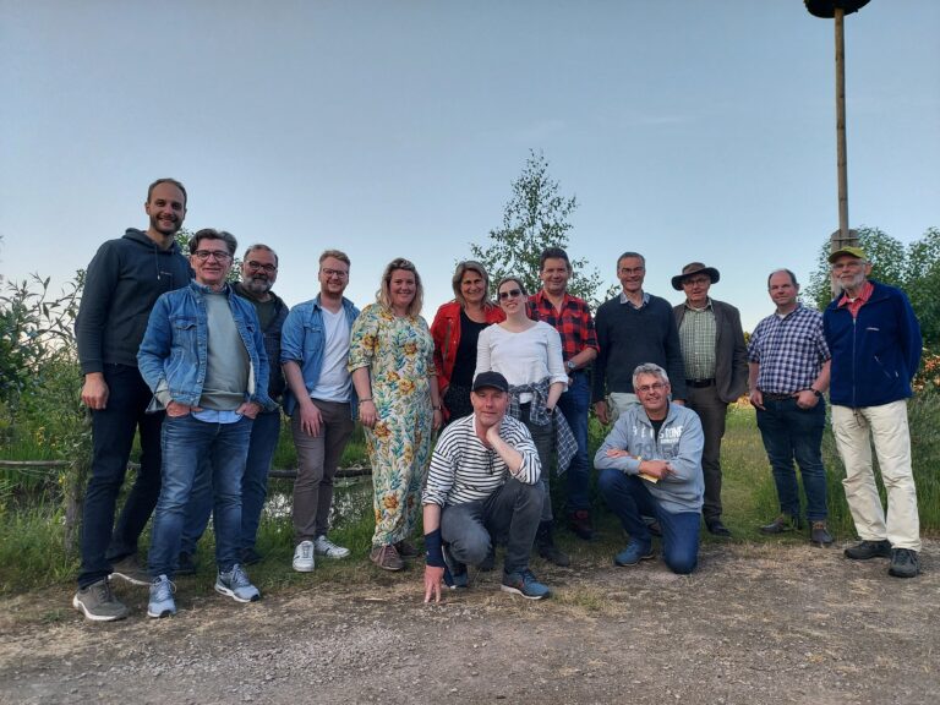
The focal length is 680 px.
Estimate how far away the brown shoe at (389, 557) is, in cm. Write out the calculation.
Edge pixels: (369, 559), (403, 559)
True size across the line of sight ≈ 19.2 cm
Apparent size = 403 − 369 = 34 px
Distance = focal length × true size ÷ apparent size = 680 × 19.2 ÷ 34 = 384.0 cm
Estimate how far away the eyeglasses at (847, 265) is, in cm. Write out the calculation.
Edge pixels: (831, 266), (867, 265)
True size across the line of sight ≈ 20.3 cm
Apparent size = √((867 − 831)² + (266 − 265)²) = 36 px
Distance = focal length × true size ÷ apparent size = 680 × 20.3 ÷ 36 = 383.4 cm
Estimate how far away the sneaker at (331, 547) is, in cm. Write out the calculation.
Edge pixels: (315, 540), (346, 557)
True size across the line of sight ≈ 21.3 cm
Apparent size = √((346 − 315)² + (557 − 540)²) = 35 px
Distance = focal length × true size ÷ apparent size = 680 × 21.3 ÷ 35 = 413.8 cm
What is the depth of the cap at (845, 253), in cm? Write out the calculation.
Edge pixels: (827, 258), (865, 254)
True size across the line of sight ≈ 21.3 cm
Apparent size = √((865 − 827)² + (258 − 254)²) = 38 px
Distance = focal length × true size ÷ apparent size = 680 × 21.3 ÷ 38 = 381.2 cm
